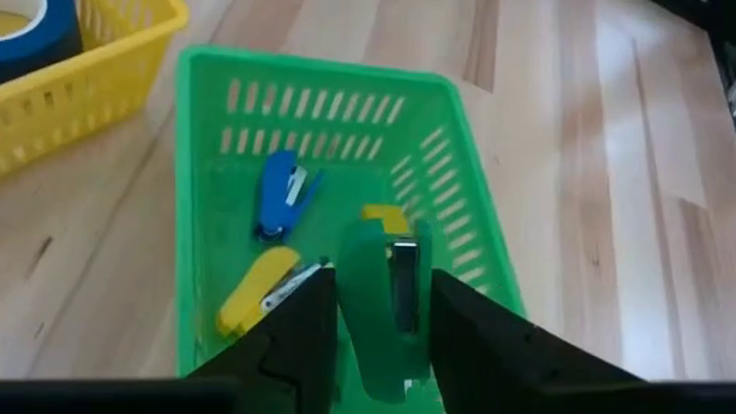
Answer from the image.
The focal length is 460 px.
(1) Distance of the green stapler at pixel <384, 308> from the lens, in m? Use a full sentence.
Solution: The green stapler at pixel <384, 308> lies at roughly 0.096 m from the camera.
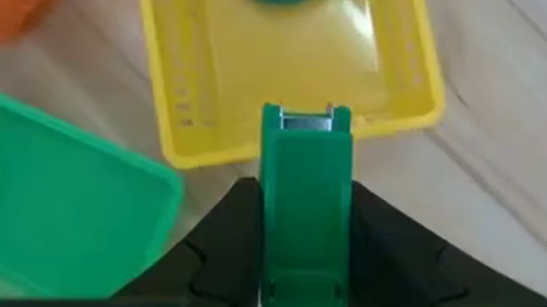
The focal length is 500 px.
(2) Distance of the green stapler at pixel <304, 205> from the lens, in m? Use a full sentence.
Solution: The green stapler at pixel <304, 205> lies at roughly 0.088 m from the camera.
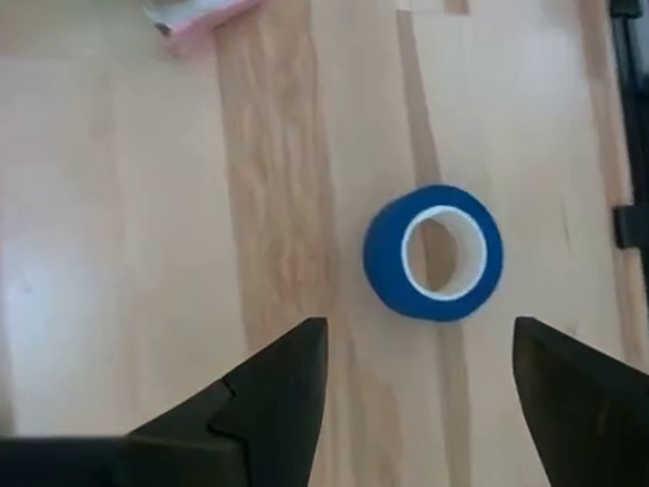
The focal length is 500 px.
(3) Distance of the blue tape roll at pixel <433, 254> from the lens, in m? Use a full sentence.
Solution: The blue tape roll at pixel <433, 254> lies at roughly 0.246 m from the camera.
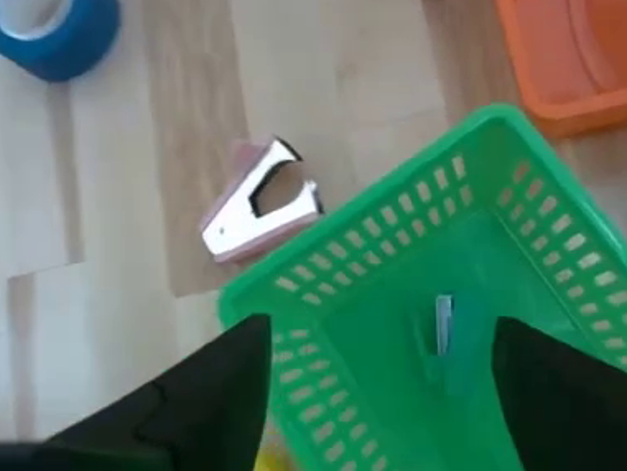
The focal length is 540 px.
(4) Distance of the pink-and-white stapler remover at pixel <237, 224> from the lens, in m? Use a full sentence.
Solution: The pink-and-white stapler remover at pixel <237, 224> lies at roughly 0.224 m from the camera.
